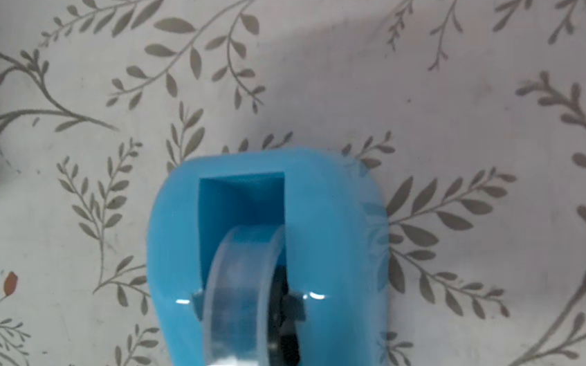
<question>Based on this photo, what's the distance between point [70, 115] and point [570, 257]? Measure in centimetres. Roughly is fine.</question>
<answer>17 cm.</answer>
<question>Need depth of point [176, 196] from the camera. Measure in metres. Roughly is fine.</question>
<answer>0.11 m.</answer>
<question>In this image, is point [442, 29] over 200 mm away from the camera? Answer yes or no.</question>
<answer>No.</answer>
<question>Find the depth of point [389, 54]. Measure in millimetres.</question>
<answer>144 mm.</answer>
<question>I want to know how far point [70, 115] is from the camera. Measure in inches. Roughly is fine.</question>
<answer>7 in.</answer>
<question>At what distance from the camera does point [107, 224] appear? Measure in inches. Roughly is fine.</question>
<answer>7 in.</answer>
